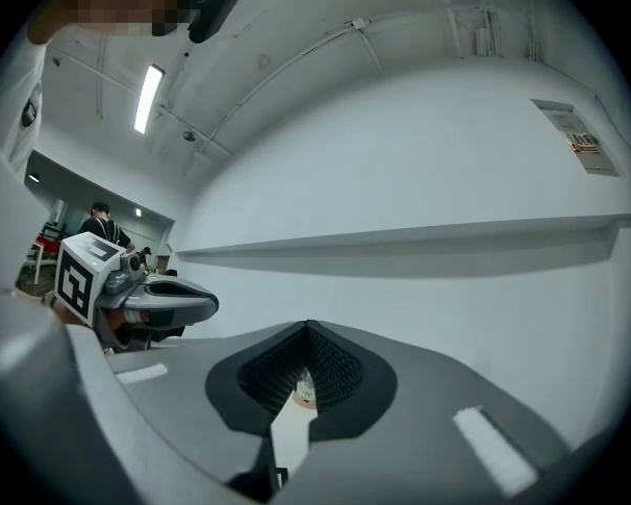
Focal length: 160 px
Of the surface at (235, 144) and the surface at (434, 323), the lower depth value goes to the surface at (434, 323).
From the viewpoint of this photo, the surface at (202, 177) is 275.3cm away.
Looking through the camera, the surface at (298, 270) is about 92.7cm away.
